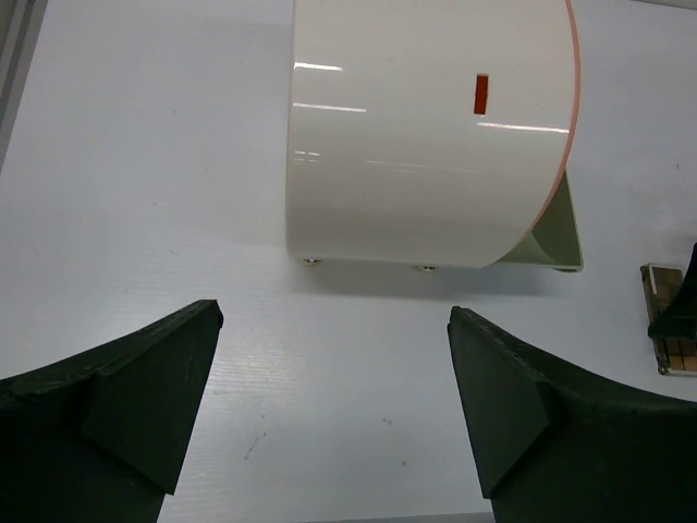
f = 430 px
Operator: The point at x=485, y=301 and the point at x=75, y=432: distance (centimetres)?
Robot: 43.9 cm
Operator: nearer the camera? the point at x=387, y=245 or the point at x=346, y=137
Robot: the point at x=346, y=137
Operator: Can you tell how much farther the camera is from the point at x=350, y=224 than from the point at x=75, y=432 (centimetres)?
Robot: 21.6 cm
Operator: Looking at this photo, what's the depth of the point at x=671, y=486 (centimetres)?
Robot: 5.5 cm
